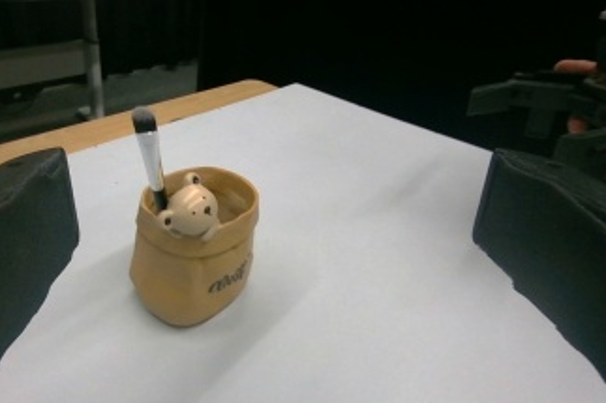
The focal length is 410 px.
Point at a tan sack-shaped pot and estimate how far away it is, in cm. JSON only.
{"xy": [188, 267], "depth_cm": 24.1}
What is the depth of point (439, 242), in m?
0.378
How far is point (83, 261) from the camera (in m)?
0.308
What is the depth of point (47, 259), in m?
0.077
